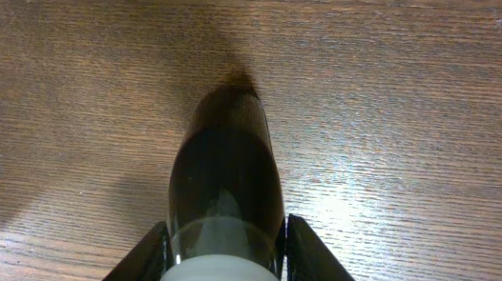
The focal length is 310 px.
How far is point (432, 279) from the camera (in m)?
0.173
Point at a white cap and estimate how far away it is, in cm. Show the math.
Position in the image: (217, 274)
Opposite edges: (163, 275), (274, 275)
Size in the image = 274 - 163 = 111 px
Actual size ≈ 2.4 cm
Depth = focal length × actual size / size in the image = 310 × 2.4 / 111 = 6.7 cm
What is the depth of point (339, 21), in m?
0.127
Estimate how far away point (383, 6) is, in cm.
12.4
